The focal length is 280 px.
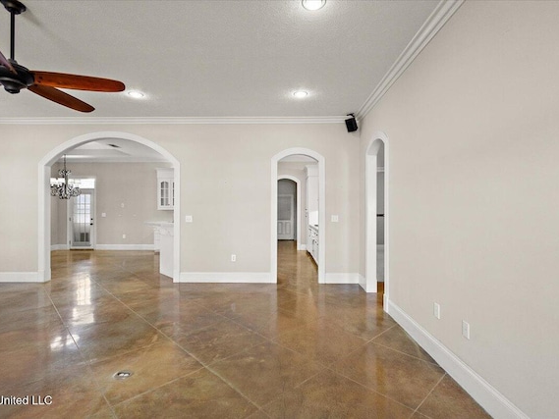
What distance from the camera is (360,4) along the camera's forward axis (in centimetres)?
216

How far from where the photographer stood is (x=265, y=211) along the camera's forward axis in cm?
500

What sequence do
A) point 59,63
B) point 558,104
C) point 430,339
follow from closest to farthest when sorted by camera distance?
point 558,104, point 430,339, point 59,63

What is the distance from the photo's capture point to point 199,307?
3739 mm

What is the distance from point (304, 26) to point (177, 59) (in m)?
1.41

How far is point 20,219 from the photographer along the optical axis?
502cm

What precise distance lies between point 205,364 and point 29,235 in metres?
4.73

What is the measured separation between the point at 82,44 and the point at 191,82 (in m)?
1.14

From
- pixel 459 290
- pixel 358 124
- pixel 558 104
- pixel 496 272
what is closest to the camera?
pixel 558 104

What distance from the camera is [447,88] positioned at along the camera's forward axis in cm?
224

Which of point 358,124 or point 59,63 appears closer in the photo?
point 59,63

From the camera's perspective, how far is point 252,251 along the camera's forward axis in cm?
500

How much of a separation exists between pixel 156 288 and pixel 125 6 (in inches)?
154

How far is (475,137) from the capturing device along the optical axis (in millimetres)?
1919

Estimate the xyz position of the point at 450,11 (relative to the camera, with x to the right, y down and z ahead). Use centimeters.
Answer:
(130, -151, 214)

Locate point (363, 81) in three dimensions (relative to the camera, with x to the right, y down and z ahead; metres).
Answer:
(1.05, -1.58, 3.49)

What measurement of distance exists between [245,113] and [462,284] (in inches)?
152

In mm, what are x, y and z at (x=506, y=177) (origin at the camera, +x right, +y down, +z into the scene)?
(1350, -193, 1672)

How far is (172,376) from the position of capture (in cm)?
221

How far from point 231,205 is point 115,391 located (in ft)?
10.8

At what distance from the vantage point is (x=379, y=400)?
1922 mm

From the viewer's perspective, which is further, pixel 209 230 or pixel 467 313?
pixel 209 230

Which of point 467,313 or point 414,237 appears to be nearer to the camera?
point 467,313
